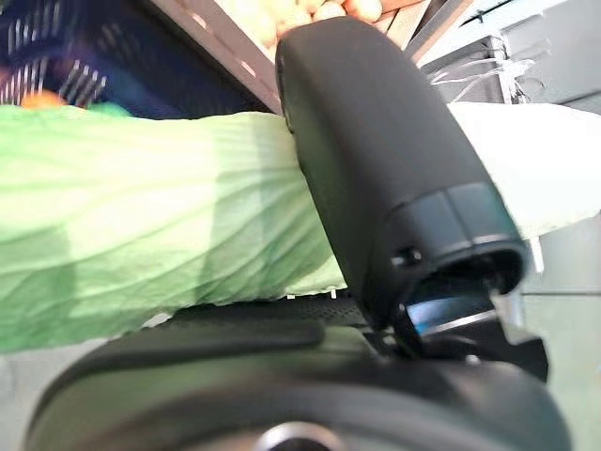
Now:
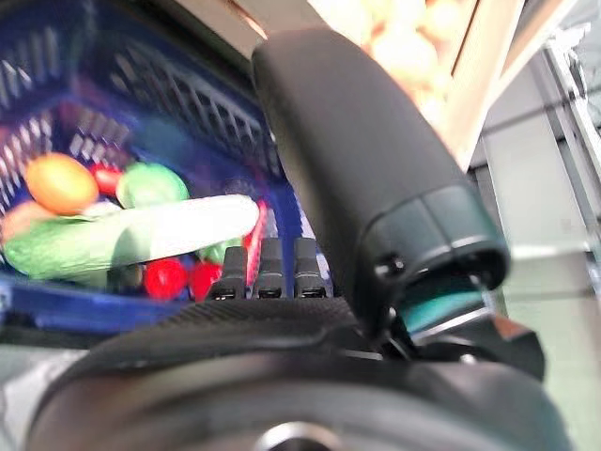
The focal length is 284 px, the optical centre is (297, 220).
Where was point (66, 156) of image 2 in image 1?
[53, 94]
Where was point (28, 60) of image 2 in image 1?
[38, 20]
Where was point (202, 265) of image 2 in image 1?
hidden
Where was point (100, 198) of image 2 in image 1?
hidden
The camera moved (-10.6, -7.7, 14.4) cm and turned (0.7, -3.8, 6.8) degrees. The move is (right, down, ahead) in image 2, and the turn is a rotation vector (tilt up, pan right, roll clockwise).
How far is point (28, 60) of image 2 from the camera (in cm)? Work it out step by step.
Same point in image 1: (38, 20)
Lens distortion: too large to triangulate
Depth ≈ 25.7 cm
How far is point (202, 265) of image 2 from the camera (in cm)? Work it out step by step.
Same point in image 1: hidden, so can't triangulate
Depth ≈ 49.8 cm
